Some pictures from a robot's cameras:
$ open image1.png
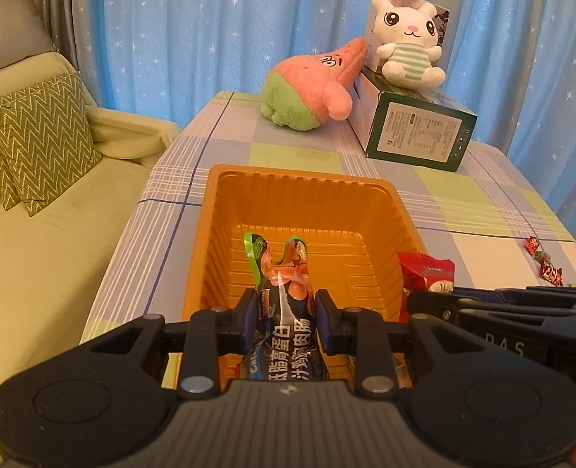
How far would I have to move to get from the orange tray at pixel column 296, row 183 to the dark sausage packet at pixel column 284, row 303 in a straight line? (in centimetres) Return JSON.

{"answer_cm": 21.7}

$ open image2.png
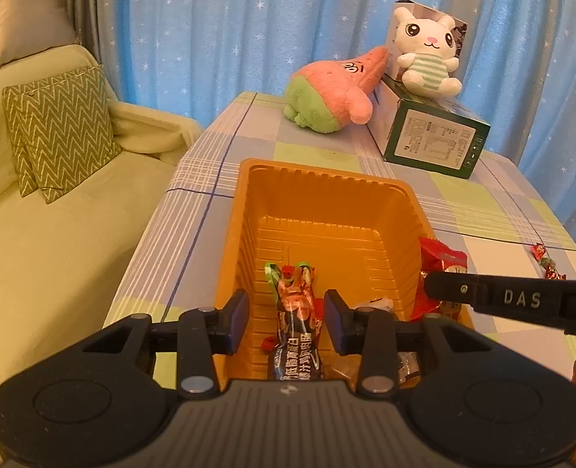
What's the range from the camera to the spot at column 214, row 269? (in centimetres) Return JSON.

{"answer_cm": 31.7}

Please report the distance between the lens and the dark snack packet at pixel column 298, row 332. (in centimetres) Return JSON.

{"answer_cm": 23.0}

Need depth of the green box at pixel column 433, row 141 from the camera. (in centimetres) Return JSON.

{"answer_cm": 51.6}

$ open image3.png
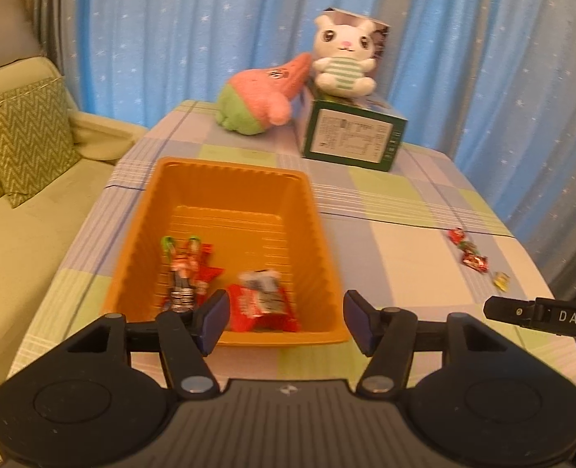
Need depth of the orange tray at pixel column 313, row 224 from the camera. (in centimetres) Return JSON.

{"answer_cm": 36.9}

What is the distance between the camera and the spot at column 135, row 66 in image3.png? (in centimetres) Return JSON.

{"answer_cm": 98.2}

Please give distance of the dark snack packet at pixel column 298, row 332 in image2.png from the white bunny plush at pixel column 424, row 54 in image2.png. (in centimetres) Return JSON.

{"answer_cm": 51.5}

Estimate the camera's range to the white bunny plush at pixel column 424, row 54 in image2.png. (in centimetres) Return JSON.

{"answer_cm": 45.1}

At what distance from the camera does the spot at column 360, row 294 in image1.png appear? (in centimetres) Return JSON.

{"answer_cm": 31.5}

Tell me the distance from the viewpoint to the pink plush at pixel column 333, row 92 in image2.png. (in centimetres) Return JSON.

{"answer_cm": 52.9}

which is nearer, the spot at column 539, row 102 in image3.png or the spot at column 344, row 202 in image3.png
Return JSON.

{"answer": "spot at column 344, row 202 in image3.png"}

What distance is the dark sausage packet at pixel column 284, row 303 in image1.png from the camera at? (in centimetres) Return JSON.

{"answer_cm": 14.5}

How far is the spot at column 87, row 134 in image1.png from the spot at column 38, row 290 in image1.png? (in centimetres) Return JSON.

{"answer_cm": 61.1}

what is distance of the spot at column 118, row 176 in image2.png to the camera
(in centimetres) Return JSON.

{"answer_cm": 93.7}

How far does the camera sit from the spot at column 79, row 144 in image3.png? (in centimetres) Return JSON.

{"answer_cm": 102.3}

